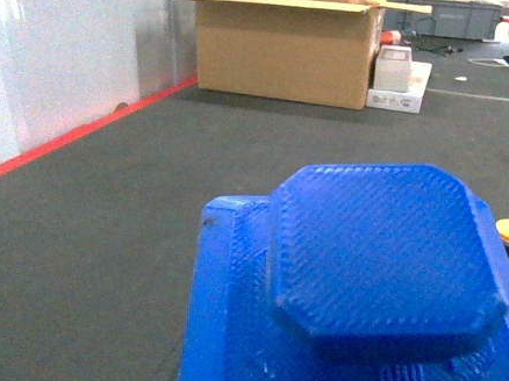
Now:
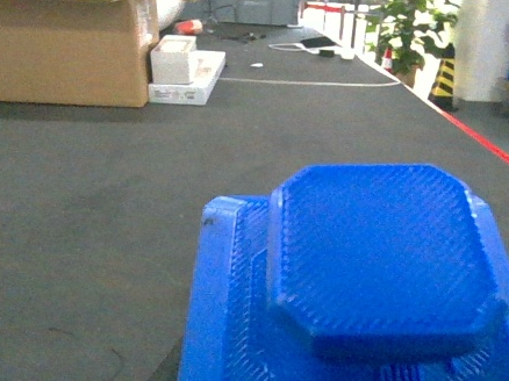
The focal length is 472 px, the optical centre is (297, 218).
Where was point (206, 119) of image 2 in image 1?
[421, 127]
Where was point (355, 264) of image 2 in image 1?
moved
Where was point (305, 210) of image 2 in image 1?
moved
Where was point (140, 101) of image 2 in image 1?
[359, 104]
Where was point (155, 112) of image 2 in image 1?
[372, 115]
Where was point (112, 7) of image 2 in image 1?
[353, 18]
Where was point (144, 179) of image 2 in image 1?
hidden
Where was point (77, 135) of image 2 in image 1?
[309, 130]
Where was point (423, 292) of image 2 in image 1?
on the gripper
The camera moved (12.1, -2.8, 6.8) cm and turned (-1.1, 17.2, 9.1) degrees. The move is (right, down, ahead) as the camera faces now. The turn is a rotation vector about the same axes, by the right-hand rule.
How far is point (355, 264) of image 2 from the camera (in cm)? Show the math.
Same point in image 1: it moved, so can't triangulate
Depth by eye ≈ 6.5 cm
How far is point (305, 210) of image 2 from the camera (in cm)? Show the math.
Same point in image 1: it moved, so can't triangulate
Depth by eye ≈ 6.8 cm
